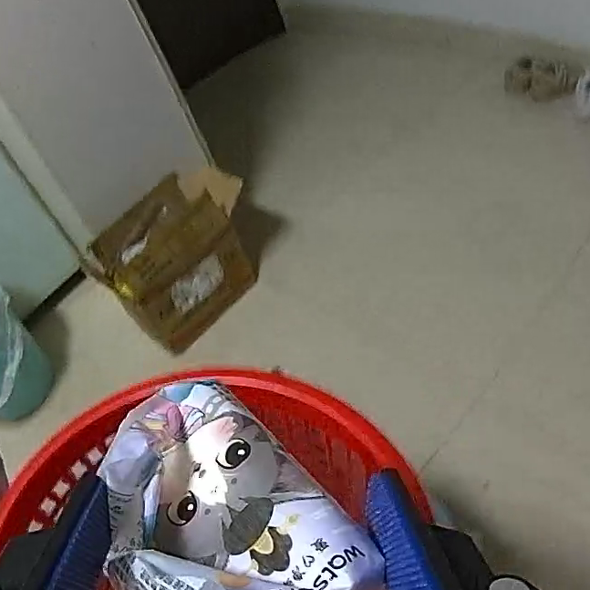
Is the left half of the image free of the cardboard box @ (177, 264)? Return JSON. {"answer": "no"}
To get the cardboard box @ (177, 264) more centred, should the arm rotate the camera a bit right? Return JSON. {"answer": "no"}
